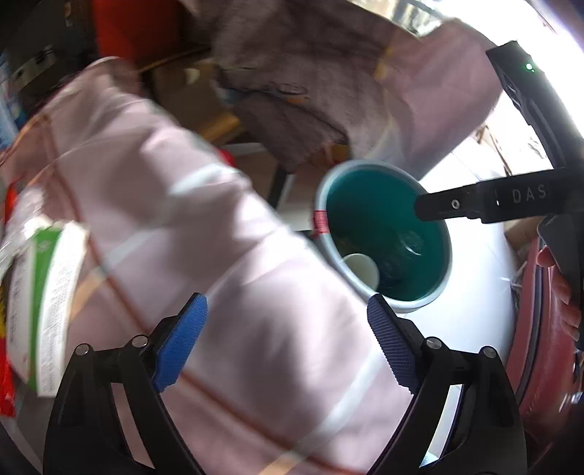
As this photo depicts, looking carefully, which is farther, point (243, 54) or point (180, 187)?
point (243, 54)

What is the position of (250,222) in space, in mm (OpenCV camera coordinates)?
(-24, -10, 154)

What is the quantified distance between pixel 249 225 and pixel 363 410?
0.508 feet

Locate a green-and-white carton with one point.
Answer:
(44,292)

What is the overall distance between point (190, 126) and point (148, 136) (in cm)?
44.7

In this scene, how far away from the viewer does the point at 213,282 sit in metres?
0.13

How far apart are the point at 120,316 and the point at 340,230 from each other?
1.436 ft

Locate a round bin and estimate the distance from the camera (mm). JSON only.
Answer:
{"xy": [365, 197], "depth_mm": 388}

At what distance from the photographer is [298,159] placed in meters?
0.35

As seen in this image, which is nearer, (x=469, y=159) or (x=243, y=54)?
(x=243, y=54)

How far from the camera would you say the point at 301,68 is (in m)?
0.33

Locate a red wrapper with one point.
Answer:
(7, 384)

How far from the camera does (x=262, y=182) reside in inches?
32.05

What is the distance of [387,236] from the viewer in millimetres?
425

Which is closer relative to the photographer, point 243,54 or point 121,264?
point 121,264

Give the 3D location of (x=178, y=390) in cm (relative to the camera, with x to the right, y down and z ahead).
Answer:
(-7.0, 9.9, 10.9)

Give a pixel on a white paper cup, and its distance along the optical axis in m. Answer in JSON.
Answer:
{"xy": [361, 269], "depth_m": 0.301}

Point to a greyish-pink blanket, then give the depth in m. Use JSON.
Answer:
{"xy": [310, 73], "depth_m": 0.330}

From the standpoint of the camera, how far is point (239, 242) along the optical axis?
5.70 inches

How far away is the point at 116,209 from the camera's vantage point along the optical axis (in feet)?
0.53

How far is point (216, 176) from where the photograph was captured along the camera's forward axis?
0.582 feet

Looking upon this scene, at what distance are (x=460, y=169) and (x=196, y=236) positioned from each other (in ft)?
5.49
